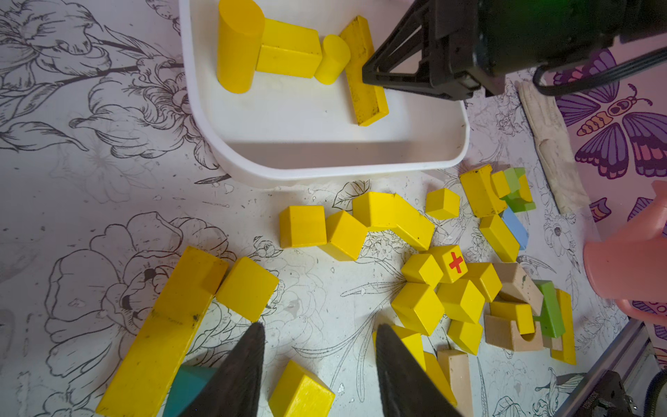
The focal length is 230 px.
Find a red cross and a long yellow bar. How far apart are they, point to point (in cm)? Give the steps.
Red cross: at (454, 263), depth: about 23.9 cm
Long yellow bar: at (162, 332), depth: about 14.1 cm
Offset across the image: about 23.2 cm
Depth offset = 23.9 - 14.1 = 9.8 cm
Total distance = sqrt(offset across the image^2 + depth offset^2) = sqrt(23.2^2 + 9.8^2) = 25.2 cm
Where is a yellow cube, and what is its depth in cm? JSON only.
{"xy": [301, 393], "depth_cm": 15.4}
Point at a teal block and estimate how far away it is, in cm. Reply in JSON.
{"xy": [187, 386], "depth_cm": 14.4}
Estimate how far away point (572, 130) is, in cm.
52.2
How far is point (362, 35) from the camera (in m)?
0.225
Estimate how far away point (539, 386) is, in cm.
30.0
